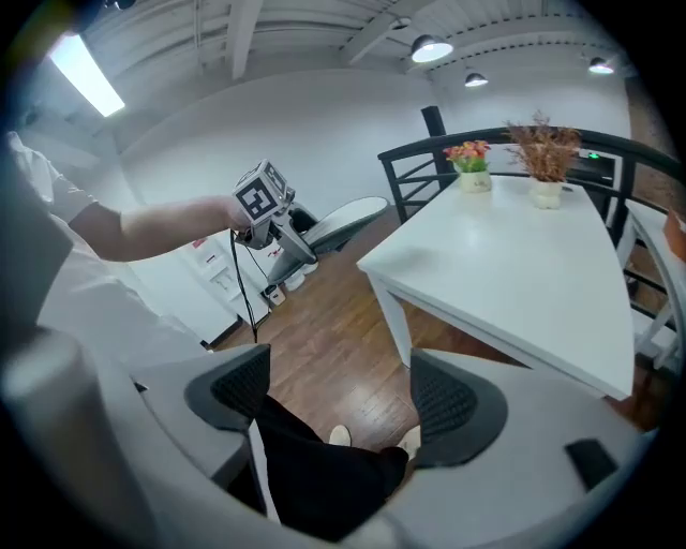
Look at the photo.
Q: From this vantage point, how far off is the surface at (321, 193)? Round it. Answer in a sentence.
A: The camera is 2.5 meters from the surface at (321, 193).
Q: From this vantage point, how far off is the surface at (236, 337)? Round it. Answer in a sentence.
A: The camera is 1.9 meters from the surface at (236, 337).
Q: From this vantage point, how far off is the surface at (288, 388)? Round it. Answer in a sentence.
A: The camera is 1.0 meters from the surface at (288, 388).
